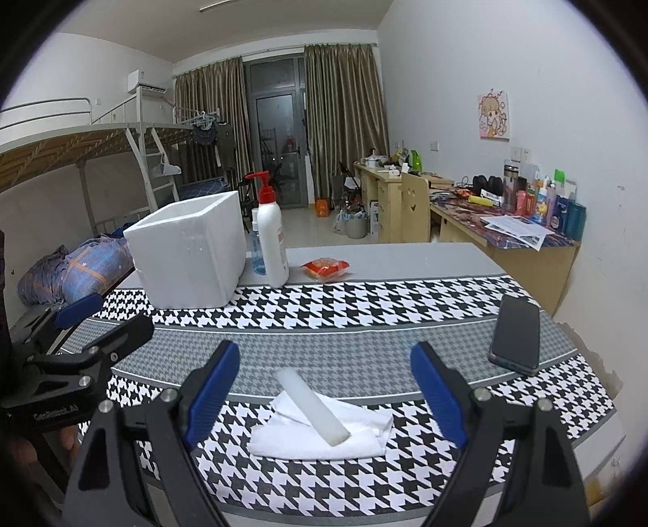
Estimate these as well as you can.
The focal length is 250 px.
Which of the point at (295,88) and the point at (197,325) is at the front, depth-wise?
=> The point at (197,325)
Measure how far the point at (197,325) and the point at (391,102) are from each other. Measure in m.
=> 3.60 m
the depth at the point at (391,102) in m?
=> 2.72 m
